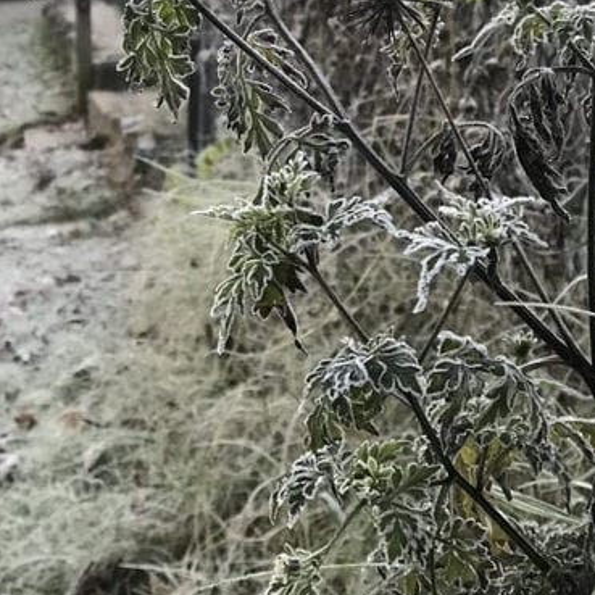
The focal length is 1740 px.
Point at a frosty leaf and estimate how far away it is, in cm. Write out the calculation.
Pixel: (268, 249)
Edges: (223, 350), (300, 155)
Apparent size = √((300 - 223)² + (350 - 155)²) = 210 px
Physical size ≈ 10.6 cm
Depth = focal length × physical size / apparent size = 1740 × 10.6 / 210 = 87.8 cm
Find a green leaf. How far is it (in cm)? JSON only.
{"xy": [160, 45], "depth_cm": 87.6}
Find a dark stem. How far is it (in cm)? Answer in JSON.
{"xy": [536, 550], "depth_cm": 88.0}
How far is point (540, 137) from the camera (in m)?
0.86
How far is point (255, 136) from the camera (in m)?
0.88
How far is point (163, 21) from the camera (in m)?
0.88
